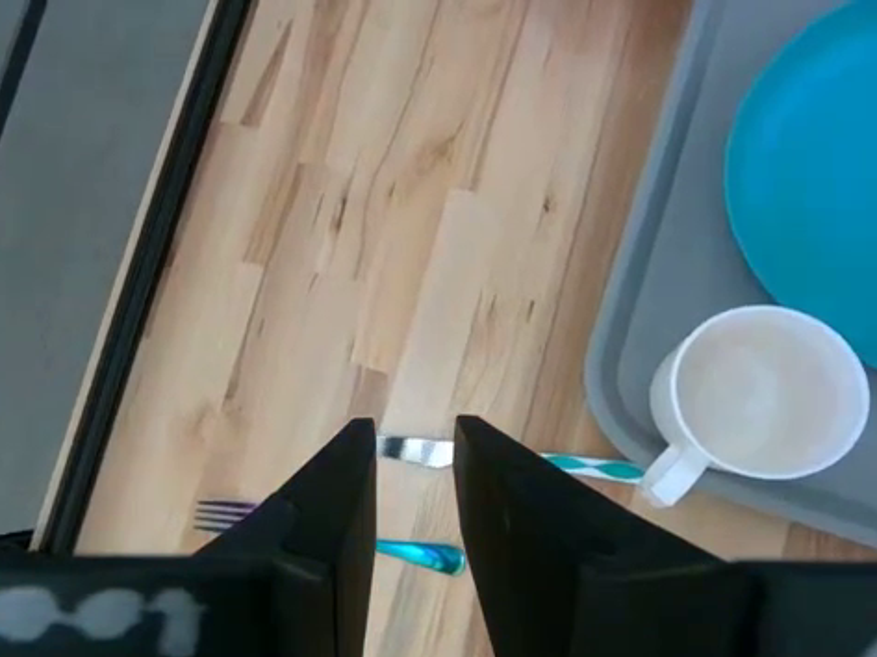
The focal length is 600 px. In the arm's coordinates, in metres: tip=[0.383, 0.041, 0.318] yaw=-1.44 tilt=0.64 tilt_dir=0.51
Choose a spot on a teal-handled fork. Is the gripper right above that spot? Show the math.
Teal-handled fork: pixel (416, 553)
Where the gripper would land: (509, 474)
Gap right in the picture ~ -0.067 m
Gap up in the picture ~ -0.054 m
Picture right, in the arm's axes = (cos(yaw), sin(yaw)) = (cos(-1.44), sin(-1.44)) = (0.130, -0.991)
Picture up, in the arm's axes = (-sin(yaw), cos(yaw)) = (0.991, 0.130)
Move = gap right * picture right + gap up * picture up = -0.067 * (0.130, -0.991) + (-0.054) * (0.991, 0.130) = (-0.062, 0.059) m
Target = tip + move = (0.383, 0.041) + (-0.062, 0.059) = (0.321, 0.100) m
Length of the move = sqrt((-0.062)**2 + 0.059**2) = 0.086 m
Lined up (within 0.02 m)? 0.086 >= 0.02, so no
